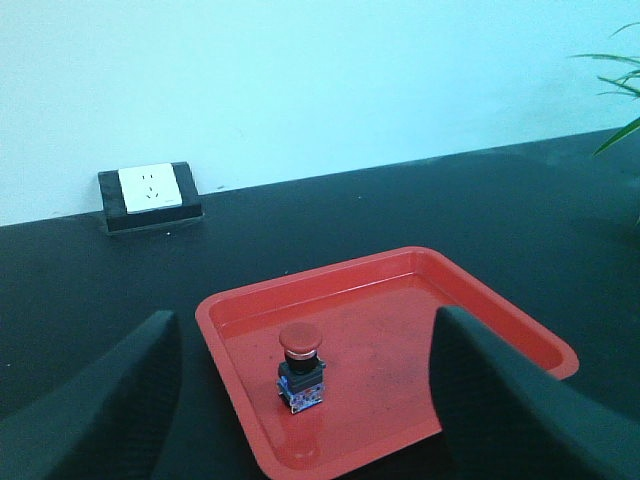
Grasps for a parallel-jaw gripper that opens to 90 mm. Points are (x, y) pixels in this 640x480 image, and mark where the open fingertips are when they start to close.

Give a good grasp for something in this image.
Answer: [[268, 361], [333, 361]]

